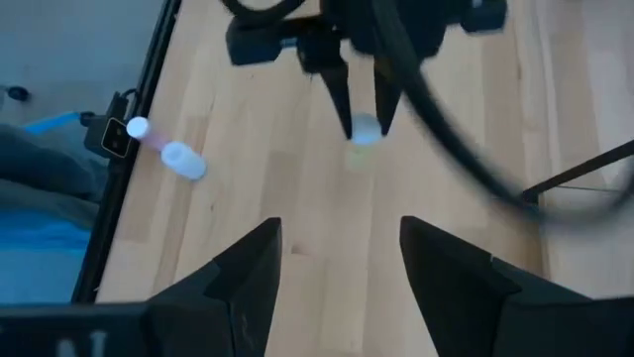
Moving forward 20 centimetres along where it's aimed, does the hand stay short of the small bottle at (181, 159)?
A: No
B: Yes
B: Yes

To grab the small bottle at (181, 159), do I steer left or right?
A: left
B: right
A: left

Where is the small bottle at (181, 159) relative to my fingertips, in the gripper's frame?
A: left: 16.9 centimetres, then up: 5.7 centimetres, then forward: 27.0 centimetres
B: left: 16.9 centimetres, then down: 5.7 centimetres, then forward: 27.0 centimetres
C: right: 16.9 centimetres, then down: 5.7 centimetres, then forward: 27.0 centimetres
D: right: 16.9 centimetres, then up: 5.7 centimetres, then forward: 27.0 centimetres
B: left: 16.9 centimetres, then down: 5.7 centimetres, then forward: 27.0 centimetres

